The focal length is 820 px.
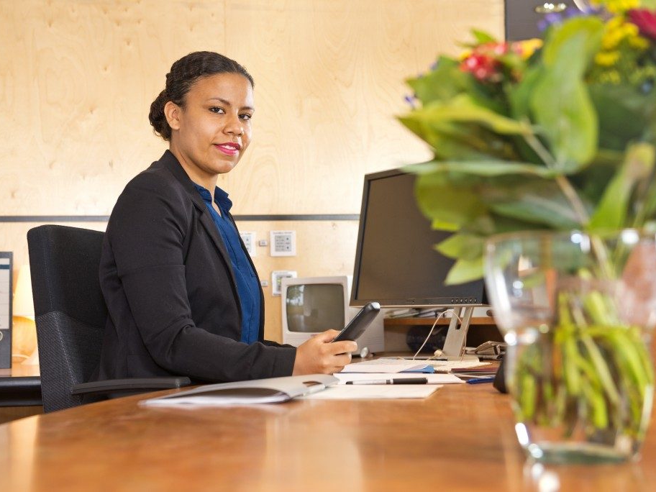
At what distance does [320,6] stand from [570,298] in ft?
10.4

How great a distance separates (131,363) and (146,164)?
176 centimetres

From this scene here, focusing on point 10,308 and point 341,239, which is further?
point 341,239

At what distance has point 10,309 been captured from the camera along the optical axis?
113 inches

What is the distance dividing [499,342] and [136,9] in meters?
2.06

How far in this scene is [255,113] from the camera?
11.4 feet

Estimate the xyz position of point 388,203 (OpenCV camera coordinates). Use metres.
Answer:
(0.17, -0.12, 2.32)

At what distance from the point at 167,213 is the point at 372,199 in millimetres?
760

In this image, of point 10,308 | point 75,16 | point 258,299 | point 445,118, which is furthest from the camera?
point 75,16

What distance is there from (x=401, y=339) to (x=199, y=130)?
1231mm

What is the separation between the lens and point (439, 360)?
2.15m

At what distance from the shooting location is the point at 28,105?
3328 millimetres

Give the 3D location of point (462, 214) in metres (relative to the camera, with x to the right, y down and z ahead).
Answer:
(0.10, -0.02, 0.64)

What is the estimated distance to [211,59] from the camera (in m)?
2.15

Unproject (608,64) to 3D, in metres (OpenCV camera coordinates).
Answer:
(0.20, -0.13, 0.58)

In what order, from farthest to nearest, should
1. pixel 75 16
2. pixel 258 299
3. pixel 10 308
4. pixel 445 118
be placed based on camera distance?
pixel 75 16
pixel 10 308
pixel 258 299
pixel 445 118

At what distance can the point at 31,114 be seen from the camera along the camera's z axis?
333 cm

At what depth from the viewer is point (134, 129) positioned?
3.37 meters

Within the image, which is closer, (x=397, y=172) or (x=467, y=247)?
(x=467, y=247)

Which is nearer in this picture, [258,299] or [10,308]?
[258,299]

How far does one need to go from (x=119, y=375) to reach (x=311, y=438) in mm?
1103

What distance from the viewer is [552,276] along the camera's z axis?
0.55m

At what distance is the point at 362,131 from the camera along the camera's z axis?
138 inches
